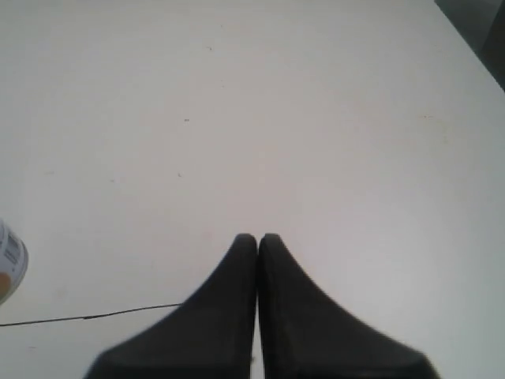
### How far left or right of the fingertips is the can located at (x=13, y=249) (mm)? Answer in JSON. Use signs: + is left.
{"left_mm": 144}

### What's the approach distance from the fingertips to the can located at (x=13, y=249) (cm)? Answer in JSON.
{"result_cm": 11}

